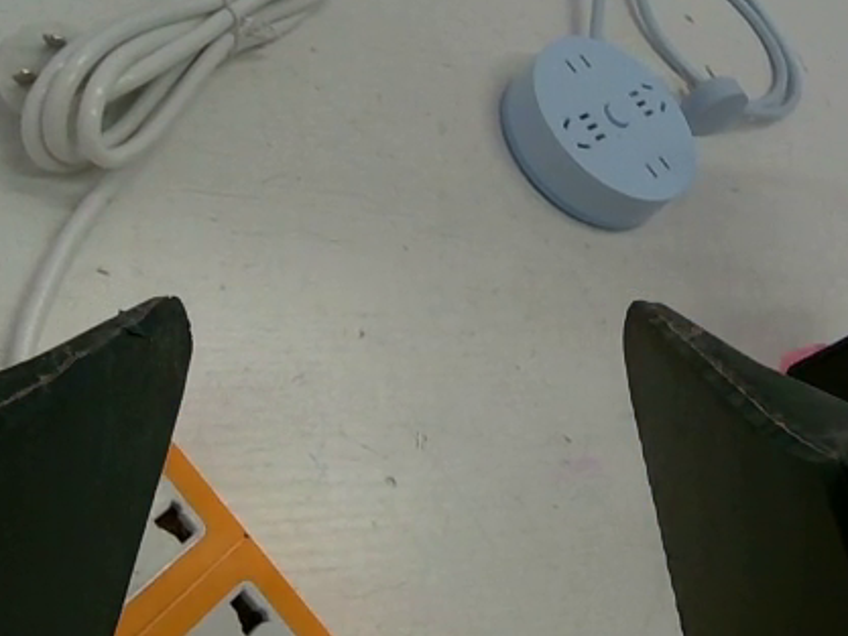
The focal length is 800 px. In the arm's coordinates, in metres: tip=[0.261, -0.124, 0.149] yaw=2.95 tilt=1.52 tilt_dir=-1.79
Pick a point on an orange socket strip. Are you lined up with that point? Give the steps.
Orange socket strip: pixel (224, 561)
Going straight down, the gripper lands at: (207, 509)
Error right in the picture ≈ 0.000 m
Error up in the picture ≈ -0.021 m
Picture right, in the arm's axes = (cos(yaw), sin(yaw)) = (cos(2.95), sin(2.95)) = (-0.982, 0.190)
Picture up, in the arm's axes = (-sin(yaw), cos(yaw)) = (-0.190, -0.982)
Move = error right × picture right + error up × picture up = 0.000 × (-0.982, 0.190) + (-0.021) × (-0.190, -0.982) = (0.004, 0.021) m
Goal = tip + move = (0.261, -0.124) + (0.004, 0.021) = (0.265, -0.103) m
Length of the move = √(0.004² + 0.021²) = 0.021 m
Lined up (within 0.02 m)? 0.021 ≥ 0.02, so no
